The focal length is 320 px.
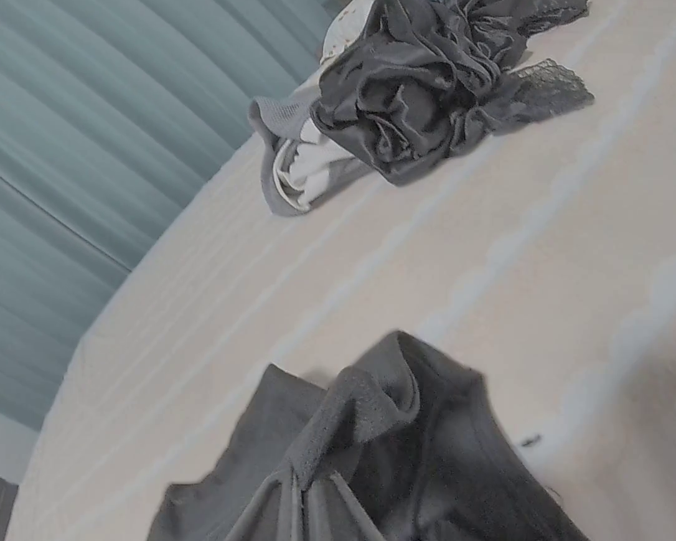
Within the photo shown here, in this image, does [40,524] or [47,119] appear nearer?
[40,524]

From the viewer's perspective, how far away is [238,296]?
0.326 meters

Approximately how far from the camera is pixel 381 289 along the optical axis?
204 millimetres

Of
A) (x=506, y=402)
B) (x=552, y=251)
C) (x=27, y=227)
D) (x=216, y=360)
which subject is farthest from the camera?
(x=27, y=227)

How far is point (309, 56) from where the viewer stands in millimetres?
1286

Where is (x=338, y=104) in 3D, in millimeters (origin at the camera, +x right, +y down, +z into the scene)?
(3, -134, 249)

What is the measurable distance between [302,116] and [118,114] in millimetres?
1274

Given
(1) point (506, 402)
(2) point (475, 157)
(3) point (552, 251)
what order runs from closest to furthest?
(1) point (506, 402) → (3) point (552, 251) → (2) point (475, 157)

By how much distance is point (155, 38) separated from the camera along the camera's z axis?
1025mm

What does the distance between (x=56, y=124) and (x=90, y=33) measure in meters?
0.403

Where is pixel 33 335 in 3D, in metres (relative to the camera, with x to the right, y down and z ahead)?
(-1.663, 0.322, 1.279)

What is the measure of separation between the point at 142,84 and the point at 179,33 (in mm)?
258

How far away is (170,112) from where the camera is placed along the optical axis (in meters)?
1.178

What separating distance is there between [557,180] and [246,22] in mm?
1459

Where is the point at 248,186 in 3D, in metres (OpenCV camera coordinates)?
(-0.171, -0.165, 0.604)

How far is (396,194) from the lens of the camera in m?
0.260

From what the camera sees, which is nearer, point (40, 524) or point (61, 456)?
point (40, 524)

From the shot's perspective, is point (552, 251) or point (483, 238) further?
point (483, 238)

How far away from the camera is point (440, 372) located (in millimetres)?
134

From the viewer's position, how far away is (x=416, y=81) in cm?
22.6

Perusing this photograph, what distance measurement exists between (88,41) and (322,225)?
1444 mm

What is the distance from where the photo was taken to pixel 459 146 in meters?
0.232

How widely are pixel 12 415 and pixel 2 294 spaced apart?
104.4 cm
